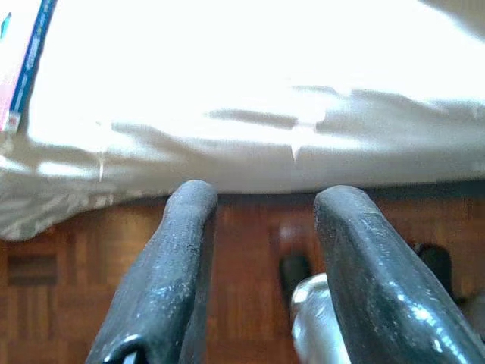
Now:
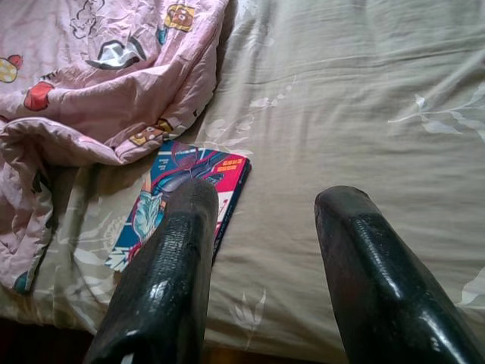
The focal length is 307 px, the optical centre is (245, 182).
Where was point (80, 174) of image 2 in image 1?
out of view
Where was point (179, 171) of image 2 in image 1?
out of view
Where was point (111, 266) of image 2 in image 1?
out of view
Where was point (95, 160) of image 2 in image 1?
out of view
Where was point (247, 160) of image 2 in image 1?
out of view
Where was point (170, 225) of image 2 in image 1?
on the gripper
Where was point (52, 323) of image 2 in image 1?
out of view
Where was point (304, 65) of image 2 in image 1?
out of view
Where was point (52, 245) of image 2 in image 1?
out of view
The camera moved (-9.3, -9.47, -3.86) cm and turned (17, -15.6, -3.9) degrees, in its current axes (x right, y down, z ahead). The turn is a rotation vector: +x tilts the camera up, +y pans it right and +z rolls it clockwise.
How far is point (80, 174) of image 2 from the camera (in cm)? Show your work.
In image 1: out of view, so can't triangulate
Estimated depth ≈ 50.3 cm
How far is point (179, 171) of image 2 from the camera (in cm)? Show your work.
In image 1: out of view, so can't triangulate
Estimated depth ≈ 44.9 cm
